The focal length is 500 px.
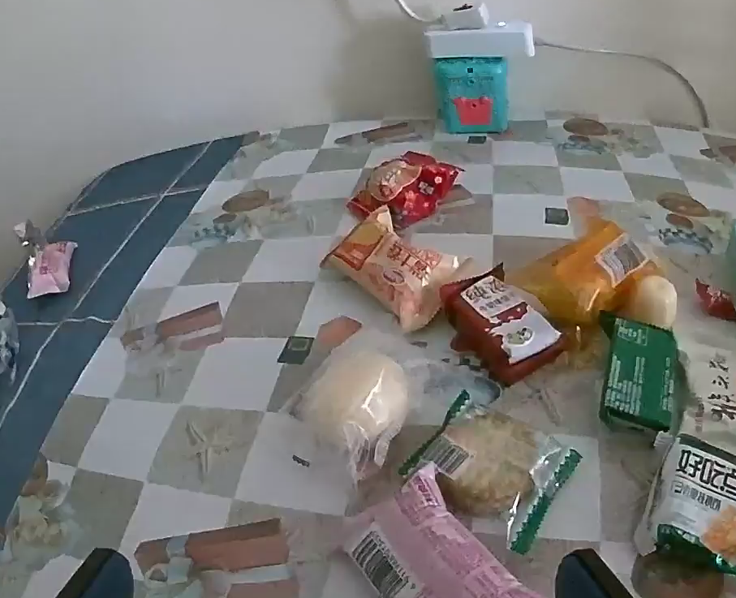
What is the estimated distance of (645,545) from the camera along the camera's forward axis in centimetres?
18.7

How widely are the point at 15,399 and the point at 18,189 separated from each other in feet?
2.106

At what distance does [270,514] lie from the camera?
246 millimetres

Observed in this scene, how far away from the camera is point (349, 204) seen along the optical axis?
45.6 cm

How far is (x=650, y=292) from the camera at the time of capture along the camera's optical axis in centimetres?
27.6

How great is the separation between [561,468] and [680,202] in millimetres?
319

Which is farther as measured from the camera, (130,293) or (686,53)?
(686,53)

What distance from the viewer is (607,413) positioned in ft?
0.768

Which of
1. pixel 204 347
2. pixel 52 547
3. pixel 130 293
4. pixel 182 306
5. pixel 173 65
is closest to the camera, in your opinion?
pixel 52 547

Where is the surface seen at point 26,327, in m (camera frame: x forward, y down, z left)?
(0.441, 0.011, 0.359)

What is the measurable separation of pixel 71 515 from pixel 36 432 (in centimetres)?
10.0

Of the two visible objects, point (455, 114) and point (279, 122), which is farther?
point (279, 122)

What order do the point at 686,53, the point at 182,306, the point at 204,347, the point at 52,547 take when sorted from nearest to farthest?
the point at 52,547 → the point at 204,347 → the point at 182,306 → the point at 686,53

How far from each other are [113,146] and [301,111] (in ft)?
1.059

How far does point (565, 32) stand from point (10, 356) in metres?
0.679

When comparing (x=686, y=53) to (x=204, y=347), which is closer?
(x=204, y=347)

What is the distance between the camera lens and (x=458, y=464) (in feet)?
0.748

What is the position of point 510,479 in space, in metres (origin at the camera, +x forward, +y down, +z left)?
(0.215, 0.082, -0.068)

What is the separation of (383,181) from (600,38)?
349mm

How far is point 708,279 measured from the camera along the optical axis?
0.324 meters

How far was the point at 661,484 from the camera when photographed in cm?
19.9

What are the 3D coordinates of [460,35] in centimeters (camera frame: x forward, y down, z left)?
(47.8, -28.9, -9.9)

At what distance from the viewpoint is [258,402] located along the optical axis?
12.05 inches
